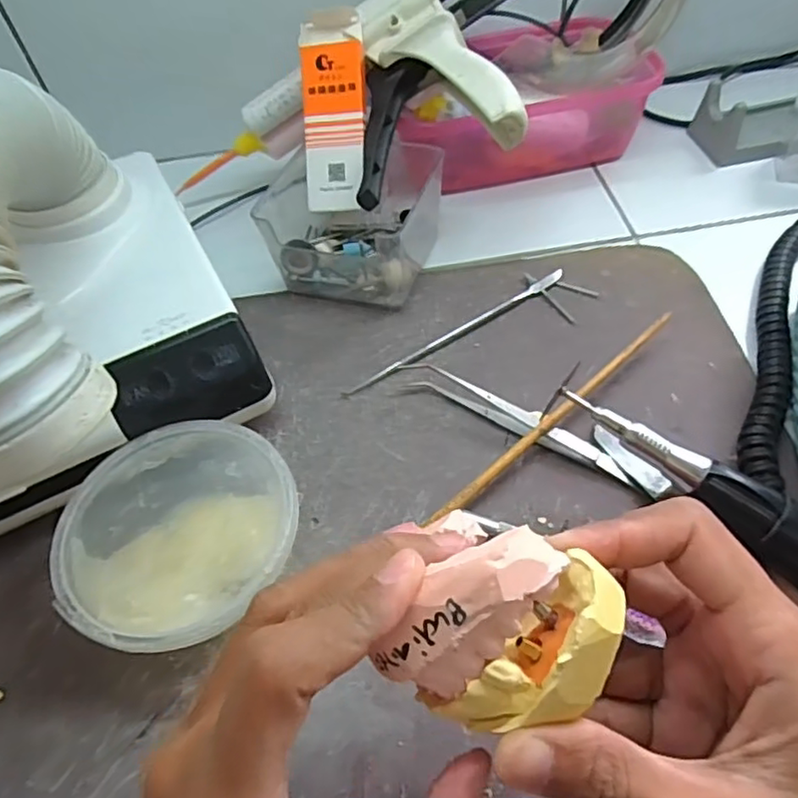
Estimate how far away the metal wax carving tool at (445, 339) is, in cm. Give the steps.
Opposite edges: (344, 396), (563, 273)
Actual span across the view ≈ 15.1 cm
Span in pixels = √((563 − 344)² + (396 − 273)²) = 251 px
Focal length ≈ 630 px
Depth = focal length × actual span / span in pixels = 630 × 15.1 / 251 = 37.9 cm
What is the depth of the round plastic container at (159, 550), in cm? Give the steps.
Opposite edges: (53, 534), (296, 533)
Actual span across the view ≈ 11.2 cm
Span in pixels = √((296 − 53)² + (534 − 533)²) = 243 px
Depth = focal length × actual span / span in pixels = 630 × 11.2 / 243 = 29.0 cm
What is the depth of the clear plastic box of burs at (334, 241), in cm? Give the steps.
Opposite edges: (249, 213), (439, 213)
Actual span across the view ≈ 12.5 cm
Span in pixels = 439 − 249 = 190 px
Depth = focal length × actual span / span in pixels = 630 × 12.5 / 190 = 41.4 cm
